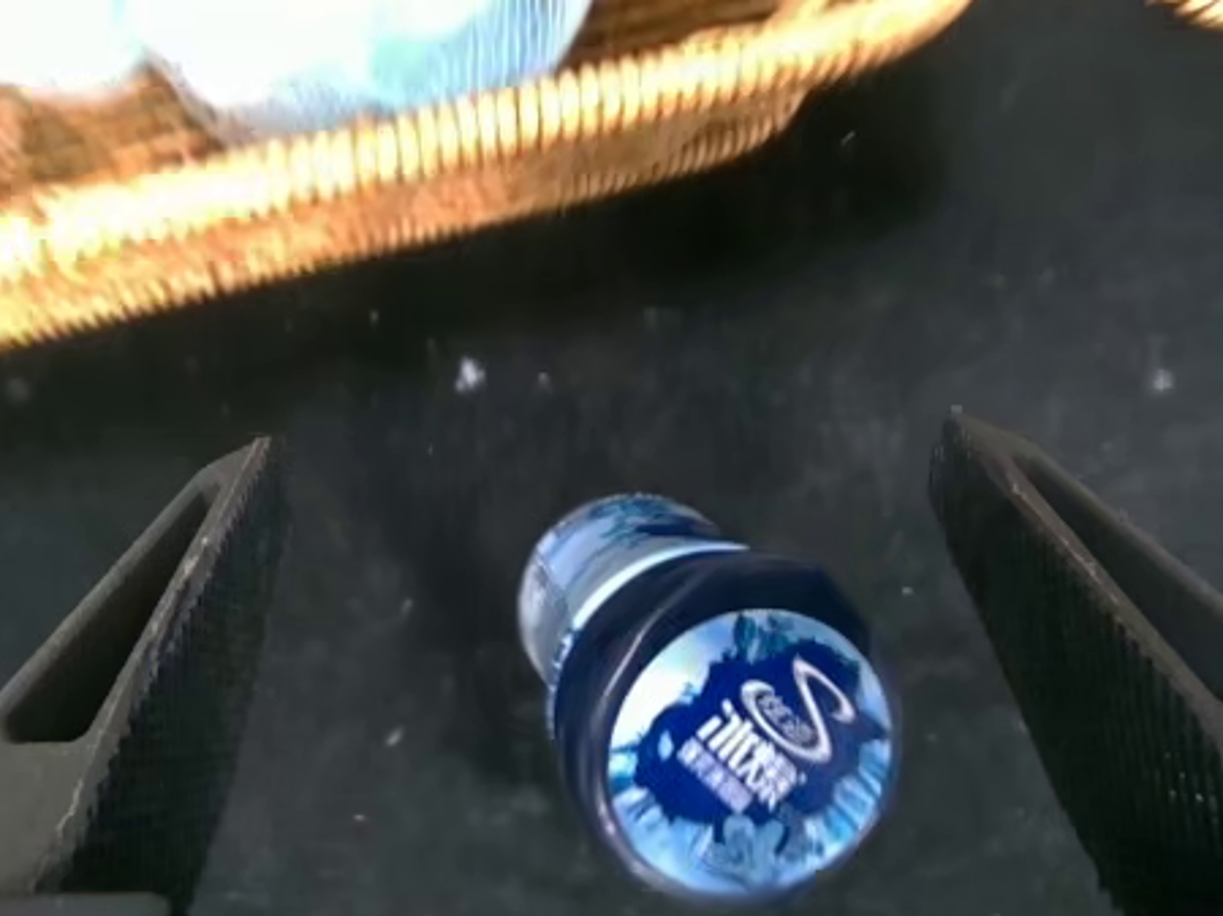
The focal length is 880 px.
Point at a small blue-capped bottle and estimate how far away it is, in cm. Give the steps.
Position in the image: (697, 637)
Edges: (555, 745), (867, 633)
Apparent span = √((867 - 555)² + (745 - 633)²) = 331 px
True span ≈ 4.5 cm
Depth = focal length × true span / apparent span = 880 × 4.5 / 331 = 12.0 cm
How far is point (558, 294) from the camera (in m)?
0.185
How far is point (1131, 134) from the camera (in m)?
0.194
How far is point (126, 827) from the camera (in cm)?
7.5
